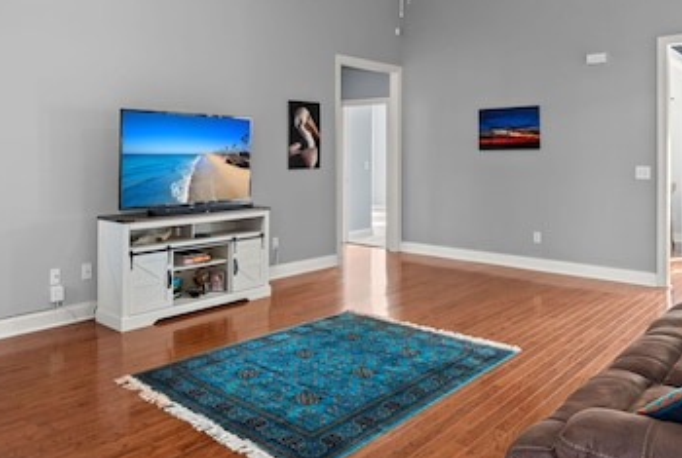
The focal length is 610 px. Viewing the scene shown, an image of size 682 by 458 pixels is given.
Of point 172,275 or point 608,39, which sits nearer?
point 172,275

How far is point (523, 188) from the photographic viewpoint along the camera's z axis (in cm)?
652

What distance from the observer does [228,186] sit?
5.20 m

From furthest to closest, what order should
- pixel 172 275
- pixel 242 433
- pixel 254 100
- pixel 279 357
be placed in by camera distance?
pixel 254 100
pixel 172 275
pixel 279 357
pixel 242 433

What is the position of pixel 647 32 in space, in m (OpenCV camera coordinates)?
(2.84, -1.83, 5.55)

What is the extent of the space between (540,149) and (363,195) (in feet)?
12.4

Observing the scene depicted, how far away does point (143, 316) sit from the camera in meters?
4.40

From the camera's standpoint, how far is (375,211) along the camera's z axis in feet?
35.3

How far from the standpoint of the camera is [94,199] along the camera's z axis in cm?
454

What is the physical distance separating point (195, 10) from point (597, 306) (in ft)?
13.6

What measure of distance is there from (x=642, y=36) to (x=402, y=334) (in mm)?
3718

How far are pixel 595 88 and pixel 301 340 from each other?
3919 millimetres

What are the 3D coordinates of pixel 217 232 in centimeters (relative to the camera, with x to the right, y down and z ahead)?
(-108, 2, 526)

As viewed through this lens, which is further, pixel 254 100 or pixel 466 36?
pixel 466 36

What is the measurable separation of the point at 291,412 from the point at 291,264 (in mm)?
3184

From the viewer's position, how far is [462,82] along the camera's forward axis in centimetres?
685

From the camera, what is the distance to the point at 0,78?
391 centimetres

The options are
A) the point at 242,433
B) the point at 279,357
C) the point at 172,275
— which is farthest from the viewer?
the point at 172,275

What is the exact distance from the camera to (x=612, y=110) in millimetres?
5853

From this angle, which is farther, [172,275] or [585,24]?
[585,24]

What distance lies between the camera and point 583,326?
14.8 ft

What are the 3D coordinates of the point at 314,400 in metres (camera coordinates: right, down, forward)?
(-0.14, 0.85, 3.17)

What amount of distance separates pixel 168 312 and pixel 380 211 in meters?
6.58
